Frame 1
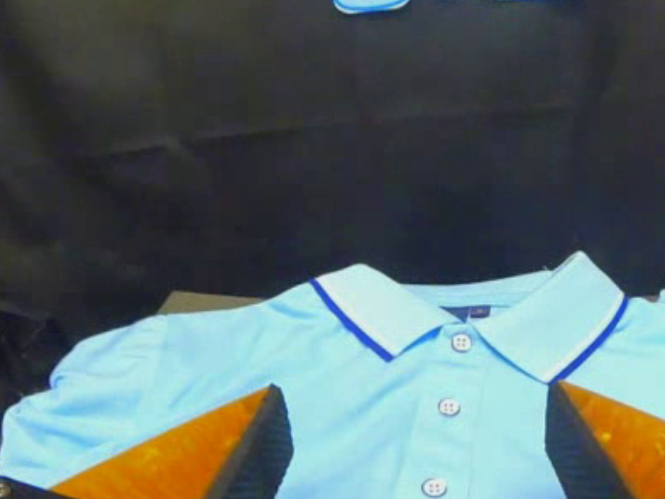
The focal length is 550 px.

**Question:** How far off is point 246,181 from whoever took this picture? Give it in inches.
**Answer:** 34.2

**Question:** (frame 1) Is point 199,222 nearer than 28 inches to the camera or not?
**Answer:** No

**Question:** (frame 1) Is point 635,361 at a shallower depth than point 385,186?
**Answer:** Yes

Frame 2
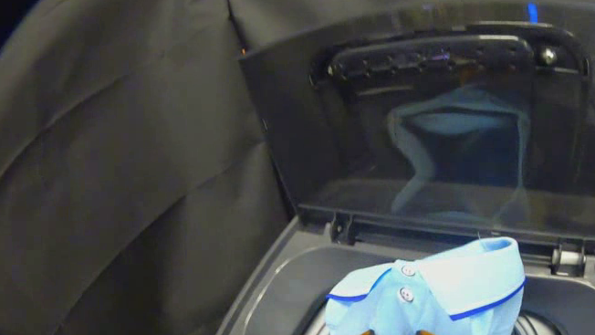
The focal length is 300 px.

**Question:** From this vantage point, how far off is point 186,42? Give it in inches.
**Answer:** 23.6

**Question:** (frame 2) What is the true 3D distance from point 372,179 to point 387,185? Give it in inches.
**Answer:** 0.7

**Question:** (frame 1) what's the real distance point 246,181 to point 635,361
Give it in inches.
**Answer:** 28.5

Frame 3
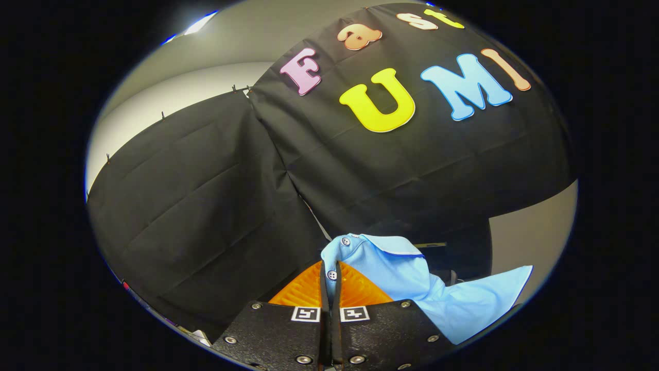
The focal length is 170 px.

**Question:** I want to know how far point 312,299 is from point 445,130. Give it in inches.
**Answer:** 31.0

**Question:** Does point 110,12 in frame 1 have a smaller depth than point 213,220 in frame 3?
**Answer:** No

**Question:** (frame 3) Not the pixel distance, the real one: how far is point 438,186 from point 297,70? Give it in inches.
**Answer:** 41.3

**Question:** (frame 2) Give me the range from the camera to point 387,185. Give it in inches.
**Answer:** 11.3

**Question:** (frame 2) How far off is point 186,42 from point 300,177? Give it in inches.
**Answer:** 20.1

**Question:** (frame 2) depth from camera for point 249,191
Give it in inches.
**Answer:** 29.1

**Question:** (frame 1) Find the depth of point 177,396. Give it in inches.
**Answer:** 10.0

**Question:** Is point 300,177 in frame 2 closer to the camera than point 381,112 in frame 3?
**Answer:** Yes

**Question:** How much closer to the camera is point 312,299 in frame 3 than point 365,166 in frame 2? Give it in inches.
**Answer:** 8.1

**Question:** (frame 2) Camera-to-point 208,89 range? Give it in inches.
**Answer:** 25.6

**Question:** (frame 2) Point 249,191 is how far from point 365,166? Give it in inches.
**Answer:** 19.4

